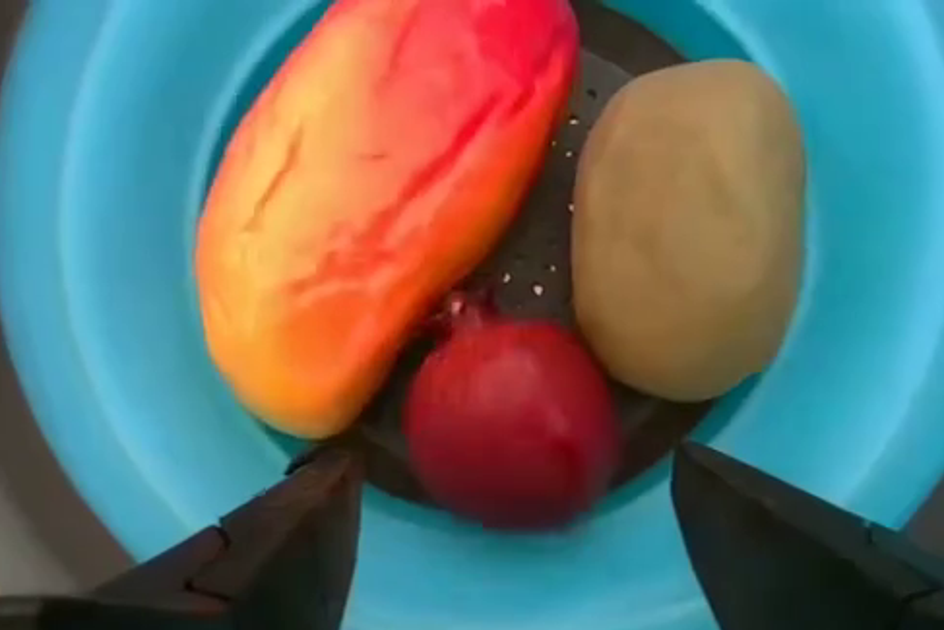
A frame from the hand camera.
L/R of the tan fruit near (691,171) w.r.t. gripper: right
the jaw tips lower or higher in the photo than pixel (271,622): higher
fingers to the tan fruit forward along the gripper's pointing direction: 2.7 centimetres
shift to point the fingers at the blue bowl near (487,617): 0.4 centimetres left / 3.1 centimetres down
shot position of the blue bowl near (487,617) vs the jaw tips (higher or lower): lower
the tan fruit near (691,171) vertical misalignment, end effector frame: 4.8 centimetres up
